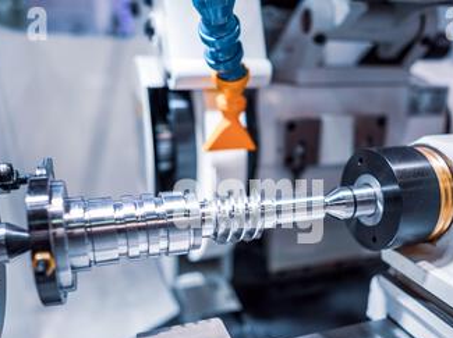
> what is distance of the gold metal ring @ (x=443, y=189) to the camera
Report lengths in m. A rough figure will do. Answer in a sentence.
It's 0.38 m away.
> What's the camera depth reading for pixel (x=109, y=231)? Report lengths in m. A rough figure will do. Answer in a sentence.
It's 0.33 m away.
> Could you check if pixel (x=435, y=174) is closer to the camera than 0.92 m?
yes
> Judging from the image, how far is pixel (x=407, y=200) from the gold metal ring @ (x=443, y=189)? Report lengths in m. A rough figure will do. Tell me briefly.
Around 0.03 m, point to point.
